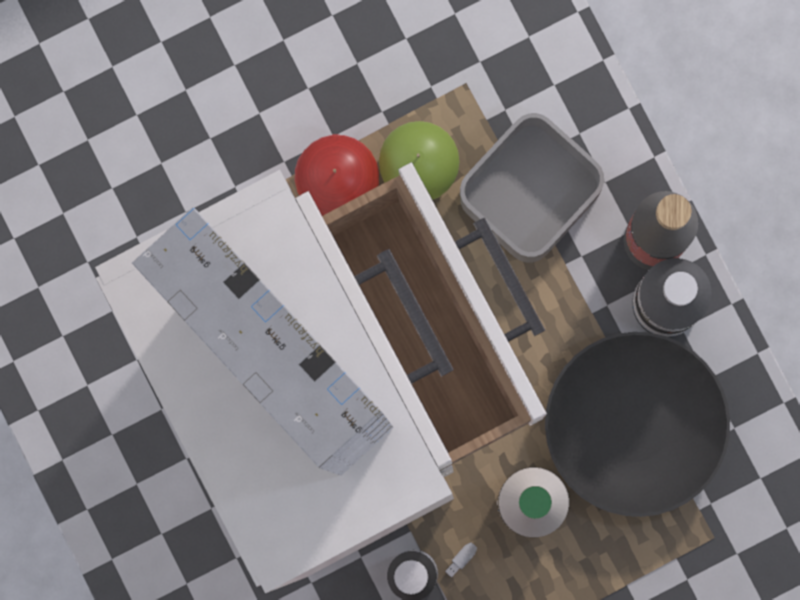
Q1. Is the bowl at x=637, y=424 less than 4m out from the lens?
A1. Yes.

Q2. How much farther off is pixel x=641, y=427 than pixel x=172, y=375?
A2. 0.52m.

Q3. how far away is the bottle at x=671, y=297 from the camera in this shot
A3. 2.25m.

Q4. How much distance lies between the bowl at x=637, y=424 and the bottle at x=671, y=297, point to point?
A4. 0.19m.

